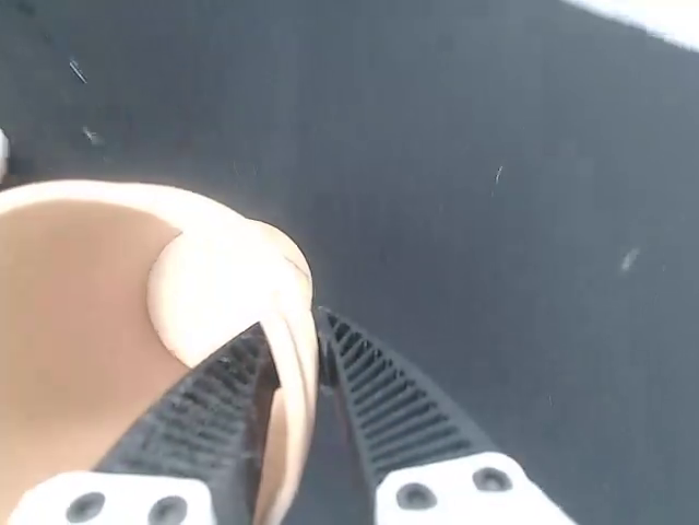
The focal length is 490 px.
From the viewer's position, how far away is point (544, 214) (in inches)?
13.11

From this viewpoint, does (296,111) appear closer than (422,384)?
No

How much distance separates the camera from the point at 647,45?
1.234 ft

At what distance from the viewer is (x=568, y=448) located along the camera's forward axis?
31.3 cm

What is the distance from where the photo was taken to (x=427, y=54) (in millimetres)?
321

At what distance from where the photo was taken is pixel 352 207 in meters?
0.293

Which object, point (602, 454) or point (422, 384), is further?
point (602, 454)

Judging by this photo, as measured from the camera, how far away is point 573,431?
1.036ft

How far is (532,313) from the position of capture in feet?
1.049

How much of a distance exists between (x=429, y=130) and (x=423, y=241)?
72 millimetres

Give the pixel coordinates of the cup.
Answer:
(89, 329)

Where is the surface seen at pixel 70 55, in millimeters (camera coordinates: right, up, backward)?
(-153, 108, -258)

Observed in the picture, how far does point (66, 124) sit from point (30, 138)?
18 mm

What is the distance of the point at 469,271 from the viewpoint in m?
0.310

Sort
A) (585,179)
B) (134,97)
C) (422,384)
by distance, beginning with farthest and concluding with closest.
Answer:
1. (585,179)
2. (134,97)
3. (422,384)

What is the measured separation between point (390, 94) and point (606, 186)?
169 millimetres

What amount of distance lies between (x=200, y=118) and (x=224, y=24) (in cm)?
5.9

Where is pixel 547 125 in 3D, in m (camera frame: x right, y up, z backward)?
(0.129, 0.095, -0.343)
